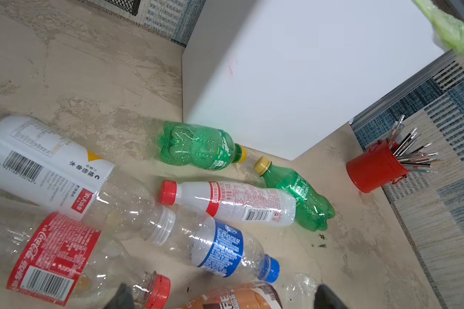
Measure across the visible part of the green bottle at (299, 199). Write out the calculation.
Actual size ~ 16.0 cm
Endpoints: (257, 161), (327, 224)
Size in pixels = sqrt((327 - 257)**2 + (224 - 161)**2) = 94 px
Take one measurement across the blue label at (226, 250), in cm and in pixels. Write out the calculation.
Actual size ~ 3.9 cm
Endpoints: (211, 245), (242, 257)
Size in pixels = sqrt((242 - 211)**2 + (257 - 245)**2) = 33 px
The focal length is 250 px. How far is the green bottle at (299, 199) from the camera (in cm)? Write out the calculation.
Distance from the camera = focal length * actual size / size in pixels = 250 * 16.0 / 94 = 42.6 cm
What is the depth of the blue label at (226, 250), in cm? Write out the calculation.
Distance from the camera = focal length * actual size / size in pixels = 250 * 3.9 / 33 = 29.5 cm
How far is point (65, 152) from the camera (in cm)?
23.4
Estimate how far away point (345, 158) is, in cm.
70.1
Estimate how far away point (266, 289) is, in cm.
28.2
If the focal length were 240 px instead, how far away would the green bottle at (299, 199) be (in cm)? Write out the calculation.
Distance from the camera = focal length * actual size / size in pixels = 240 * 16.0 / 94 = 40.9 cm
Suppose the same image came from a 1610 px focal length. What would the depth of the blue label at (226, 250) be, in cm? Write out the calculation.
Distance from the camera = focal length * actual size / size in pixels = 1610 * 3.9 / 33 = 190.3 cm
